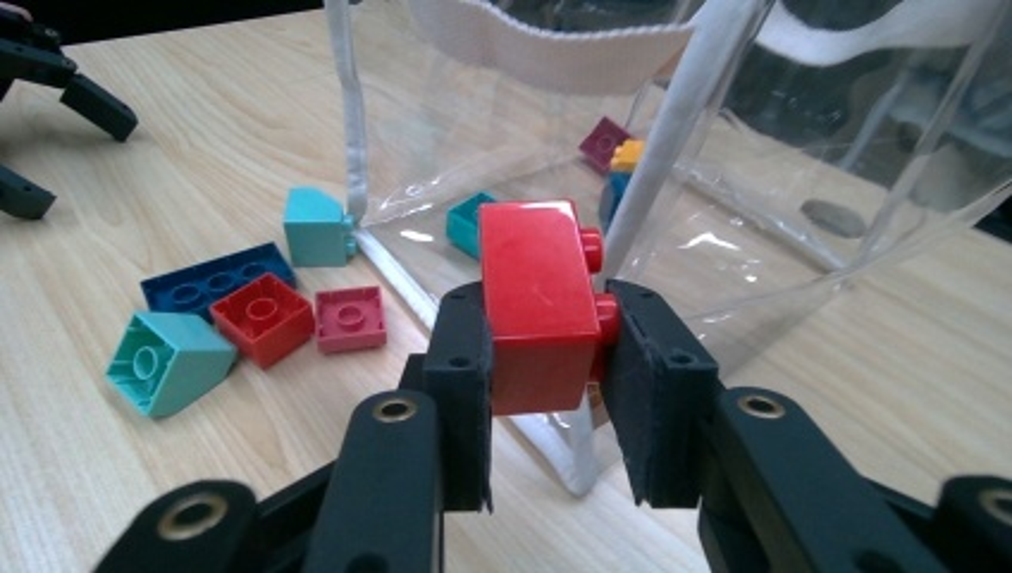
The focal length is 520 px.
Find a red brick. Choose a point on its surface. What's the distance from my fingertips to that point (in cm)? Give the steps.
Where the fingertips would meet: pixel (546, 317), depth ≈ 11.2 cm
Red brick: pixel (535, 297), depth ≈ 9.5 cm
Forward = object depth - fingertip depth = 9.5 - 11.2 = -1.7 cm
Right of the fingertips ≈ -0.3 cm
Down from the fingertips ≈ -0.5 cm
Total distance = sqrt(forward^2 + right^2 + down^2) = sqrt((-1.7)^2 + (-0.3)^2 + (-0.5)^2) = 1.8 cm
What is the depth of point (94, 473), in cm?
19.4
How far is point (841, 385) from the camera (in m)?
0.27
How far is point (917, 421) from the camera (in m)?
0.26
